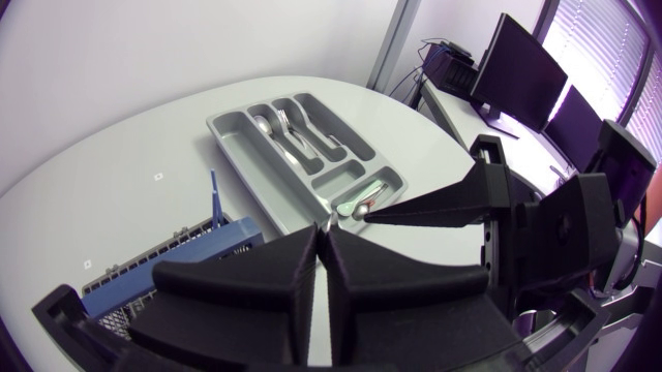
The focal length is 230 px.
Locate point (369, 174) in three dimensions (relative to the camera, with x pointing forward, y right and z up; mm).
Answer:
(459, 96, -11)

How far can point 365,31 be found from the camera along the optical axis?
917 mm

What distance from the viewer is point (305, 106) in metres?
0.612

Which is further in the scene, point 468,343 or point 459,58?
point 459,58

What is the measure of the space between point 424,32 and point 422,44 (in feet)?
0.278

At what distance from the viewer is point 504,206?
0.103 meters

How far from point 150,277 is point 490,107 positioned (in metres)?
1.475

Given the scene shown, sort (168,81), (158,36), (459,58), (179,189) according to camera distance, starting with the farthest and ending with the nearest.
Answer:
(459,58) > (168,81) > (158,36) > (179,189)

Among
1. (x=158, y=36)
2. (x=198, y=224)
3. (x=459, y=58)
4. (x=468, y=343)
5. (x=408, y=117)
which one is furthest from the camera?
(x=459, y=58)

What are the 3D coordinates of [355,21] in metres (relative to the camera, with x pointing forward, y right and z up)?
(0.829, 0.141, 0.612)

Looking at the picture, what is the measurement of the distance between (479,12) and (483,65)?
1.000m

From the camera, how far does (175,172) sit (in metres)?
0.401

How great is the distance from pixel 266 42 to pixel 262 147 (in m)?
0.412

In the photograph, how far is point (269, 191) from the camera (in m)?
0.425

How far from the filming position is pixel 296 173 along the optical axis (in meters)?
0.406

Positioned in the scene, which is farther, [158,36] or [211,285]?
[158,36]

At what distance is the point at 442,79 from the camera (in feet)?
3.351

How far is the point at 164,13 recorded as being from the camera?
14.80 inches

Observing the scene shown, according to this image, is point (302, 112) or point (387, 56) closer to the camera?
point (302, 112)

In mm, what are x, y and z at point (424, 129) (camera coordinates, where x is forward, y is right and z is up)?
(728, 348, 131)

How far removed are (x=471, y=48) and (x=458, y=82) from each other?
925 millimetres

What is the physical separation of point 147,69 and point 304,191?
20.19 inches

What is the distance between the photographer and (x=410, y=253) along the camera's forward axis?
1.304 ft
